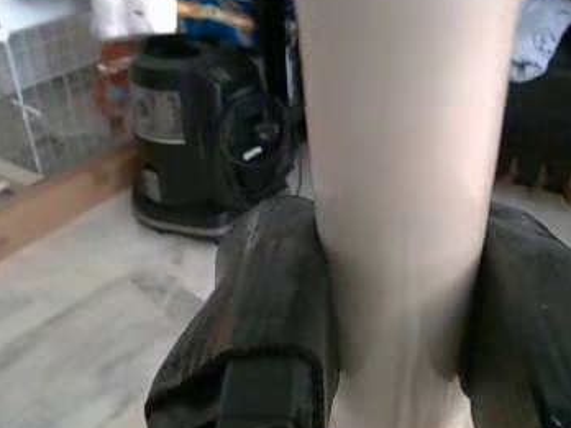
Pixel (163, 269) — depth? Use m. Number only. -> 1.297
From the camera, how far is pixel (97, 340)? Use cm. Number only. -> 115.1
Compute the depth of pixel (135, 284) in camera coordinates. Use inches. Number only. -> 49.8
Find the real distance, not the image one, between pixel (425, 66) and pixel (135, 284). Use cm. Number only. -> 124.6
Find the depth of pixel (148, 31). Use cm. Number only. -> 126.4
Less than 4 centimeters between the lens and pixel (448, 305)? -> no
